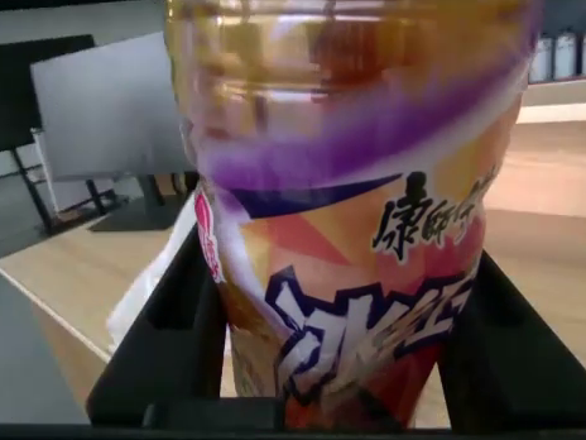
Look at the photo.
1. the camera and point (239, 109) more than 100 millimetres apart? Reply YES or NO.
NO
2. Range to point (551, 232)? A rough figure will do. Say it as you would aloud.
five hundred thirty-four millimetres
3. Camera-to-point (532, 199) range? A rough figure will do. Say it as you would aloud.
five hundred eighty-nine millimetres
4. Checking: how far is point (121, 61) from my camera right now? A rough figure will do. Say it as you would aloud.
nine hundred twenty-seven millimetres
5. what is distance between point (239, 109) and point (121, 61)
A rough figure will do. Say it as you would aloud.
one thousand four millimetres
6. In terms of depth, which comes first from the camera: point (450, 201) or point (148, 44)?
point (450, 201)
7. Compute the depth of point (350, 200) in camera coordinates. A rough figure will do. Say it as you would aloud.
sixty-four millimetres
